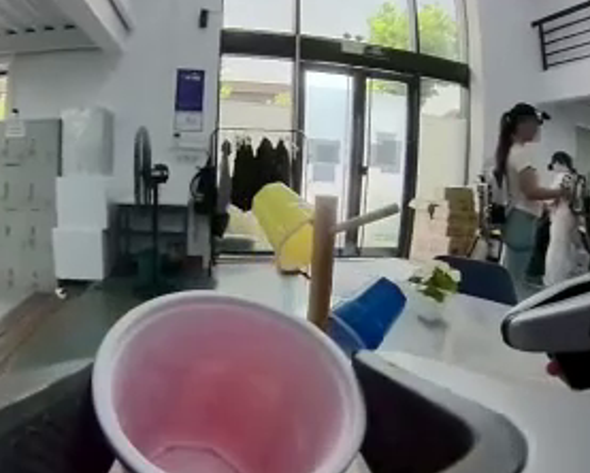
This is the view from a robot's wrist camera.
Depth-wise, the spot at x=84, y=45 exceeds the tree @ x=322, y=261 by 2.25 m.
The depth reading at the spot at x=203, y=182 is 3.20 m.
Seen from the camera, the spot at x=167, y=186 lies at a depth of 3.18 m.
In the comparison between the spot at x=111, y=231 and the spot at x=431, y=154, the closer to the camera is the spot at x=111, y=231.
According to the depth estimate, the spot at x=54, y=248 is 2.50 m from the camera.
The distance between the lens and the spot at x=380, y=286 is 0.34 m.
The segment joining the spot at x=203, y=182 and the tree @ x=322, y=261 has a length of 3.13 m.
